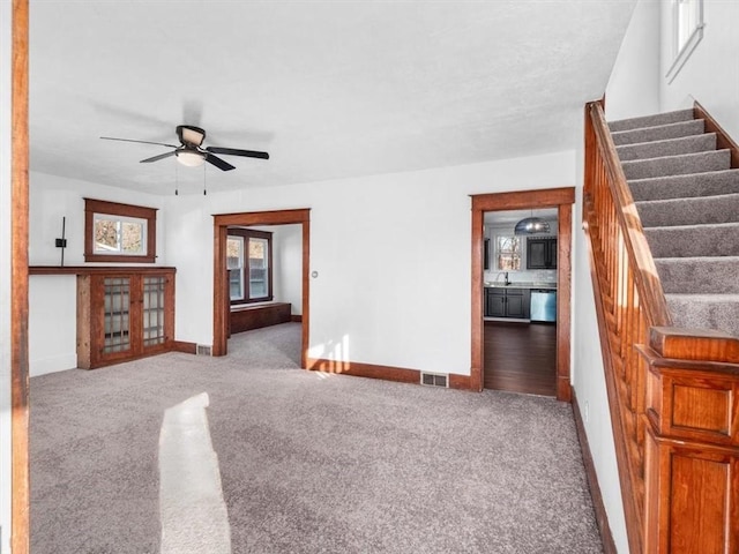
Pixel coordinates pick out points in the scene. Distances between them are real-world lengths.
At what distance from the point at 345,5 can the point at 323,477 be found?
2592 millimetres

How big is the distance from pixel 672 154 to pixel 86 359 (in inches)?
261

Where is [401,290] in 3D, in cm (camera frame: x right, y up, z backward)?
(38, -16, -458)

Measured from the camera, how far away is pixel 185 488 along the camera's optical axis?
2.26m

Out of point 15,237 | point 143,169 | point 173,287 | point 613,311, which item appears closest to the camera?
point 15,237

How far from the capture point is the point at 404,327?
14.9ft

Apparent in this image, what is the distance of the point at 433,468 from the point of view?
2.52 m

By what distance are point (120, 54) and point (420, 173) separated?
3.08 metres

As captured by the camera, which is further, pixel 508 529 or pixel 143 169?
pixel 143 169

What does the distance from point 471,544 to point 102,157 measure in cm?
479

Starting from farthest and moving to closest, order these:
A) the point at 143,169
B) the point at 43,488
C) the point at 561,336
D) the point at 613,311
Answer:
the point at 143,169 > the point at 561,336 > the point at 43,488 > the point at 613,311

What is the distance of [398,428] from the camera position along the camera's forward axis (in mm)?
3141

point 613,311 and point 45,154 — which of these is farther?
point 45,154

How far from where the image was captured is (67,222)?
16.5ft

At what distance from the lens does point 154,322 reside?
5934mm

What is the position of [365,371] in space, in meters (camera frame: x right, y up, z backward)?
(-0.05, -1.16, -4.73)

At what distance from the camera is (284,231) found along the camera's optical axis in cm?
944

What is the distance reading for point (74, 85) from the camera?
2.50 meters

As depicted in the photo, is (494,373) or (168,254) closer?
(494,373)

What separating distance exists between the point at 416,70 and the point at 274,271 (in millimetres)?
7685

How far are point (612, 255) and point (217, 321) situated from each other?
533 cm

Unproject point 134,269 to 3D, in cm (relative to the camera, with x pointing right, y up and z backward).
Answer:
(-338, 11, -551)

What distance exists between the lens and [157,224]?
619 cm
